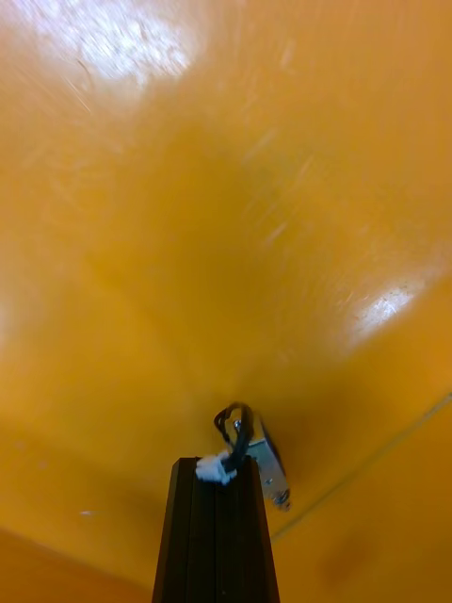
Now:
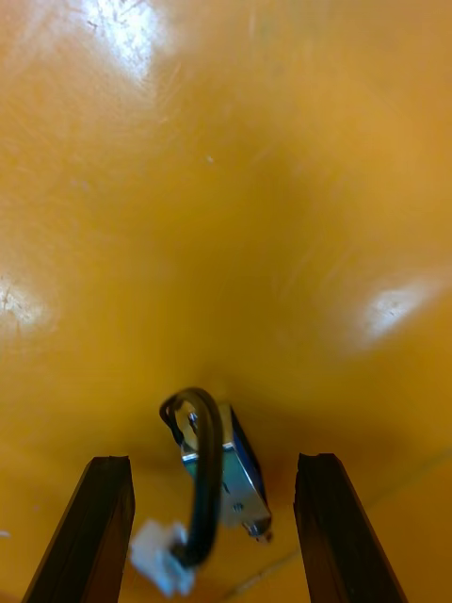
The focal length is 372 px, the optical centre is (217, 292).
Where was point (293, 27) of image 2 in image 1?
[282, 171]
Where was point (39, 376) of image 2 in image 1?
[120, 393]
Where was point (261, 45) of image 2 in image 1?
[263, 182]
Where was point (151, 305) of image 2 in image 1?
[197, 341]
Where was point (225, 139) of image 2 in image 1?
[243, 236]
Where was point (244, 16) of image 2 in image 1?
[252, 167]
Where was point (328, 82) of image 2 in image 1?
[305, 199]
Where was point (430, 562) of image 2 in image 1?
[397, 504]
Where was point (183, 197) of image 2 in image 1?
[217, 272]
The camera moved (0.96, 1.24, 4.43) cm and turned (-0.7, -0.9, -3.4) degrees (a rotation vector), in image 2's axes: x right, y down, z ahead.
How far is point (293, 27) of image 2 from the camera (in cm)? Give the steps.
Same point in image 1: (282, 171)
Lens distortion: small
Without the rotation = (282, 171) rotated by (0.7, 0.9, 3.4) degrees = (296, 170)
Parallax in y = 170 − 27 = 143 px
Pixels from centre = 170 − 292 = -122 px
Depth = (focal length × move down − pixels from centre × move ahead) / parallax = (372 × 1.24 − (-122) × 4.43) / 143 = (461.28 − (-540.46)) / 143 = 1001.74 / 143 = 7.0 cm
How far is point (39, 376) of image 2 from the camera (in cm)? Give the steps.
Same point in image 1: (120, 393)
Lens distortion: small
Without the rotation = (120, 393) rotated by (0.7, 0.9, 3.4) degrees = (121, 382)
Parallax in x = 121 − 39 = 82 px
Pixels from centre = 121 − 217 = -96 px
Depth = (focal length × move right − pixels from centre × move ahead) / parallax = (372 × 0.96 − (-96) × 4.43) / 82 = (357.12 − (-425.28)) / 82 = 782.4 / 82 = 9.5 cm
